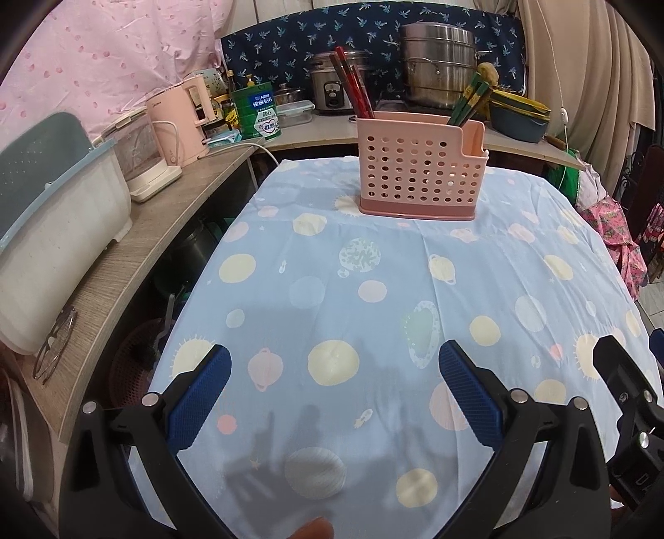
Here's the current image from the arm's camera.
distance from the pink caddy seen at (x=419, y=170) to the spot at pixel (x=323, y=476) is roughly 354 mm
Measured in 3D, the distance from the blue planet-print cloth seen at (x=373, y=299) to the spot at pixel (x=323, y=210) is 177 mm.
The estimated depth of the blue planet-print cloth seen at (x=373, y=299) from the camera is 262 mm.
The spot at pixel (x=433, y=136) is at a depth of 269 mm.
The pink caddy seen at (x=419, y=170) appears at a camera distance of 308 mm.
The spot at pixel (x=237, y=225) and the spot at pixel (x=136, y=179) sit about 360 mm from each other.
